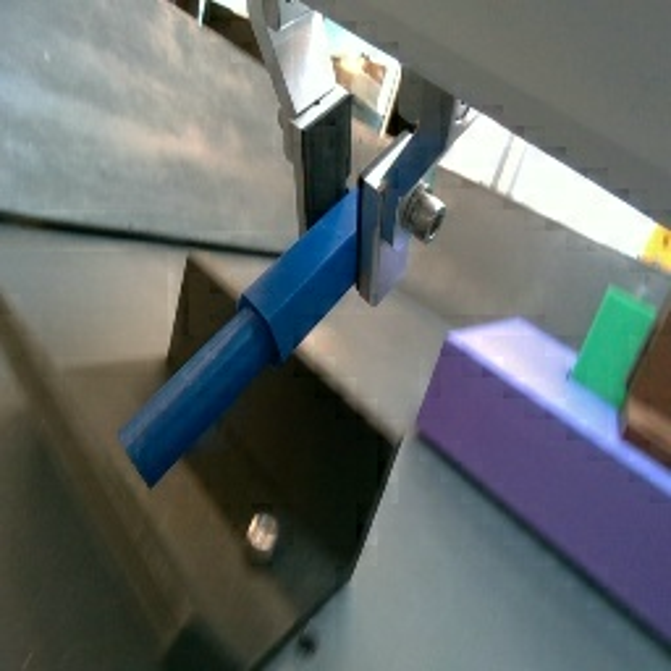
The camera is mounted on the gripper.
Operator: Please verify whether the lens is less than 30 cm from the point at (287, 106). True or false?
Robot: True
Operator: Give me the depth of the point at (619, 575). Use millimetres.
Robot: Approximately 202 mm
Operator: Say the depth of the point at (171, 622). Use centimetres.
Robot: Approximately 7.4 cm
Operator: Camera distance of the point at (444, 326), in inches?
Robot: Approximately 21.2 in
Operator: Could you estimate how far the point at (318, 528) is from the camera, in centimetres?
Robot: Approximately 15.1 cm
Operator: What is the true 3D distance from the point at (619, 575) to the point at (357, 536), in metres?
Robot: Approximately 0.153 m
